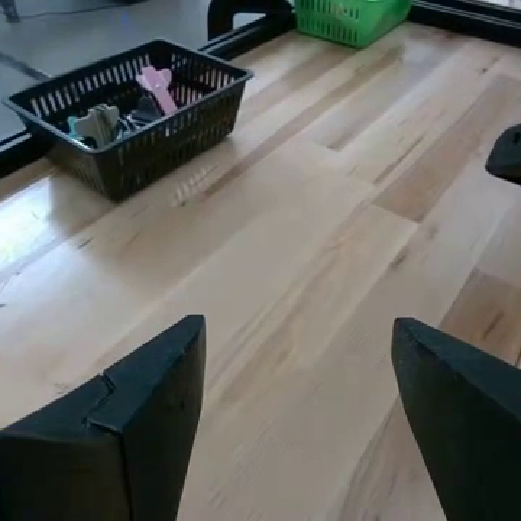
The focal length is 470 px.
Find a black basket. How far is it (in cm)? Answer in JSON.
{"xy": [120, 167], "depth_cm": 31.1}
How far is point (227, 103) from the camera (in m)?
0.366
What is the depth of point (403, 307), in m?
0.273
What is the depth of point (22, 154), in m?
0.360
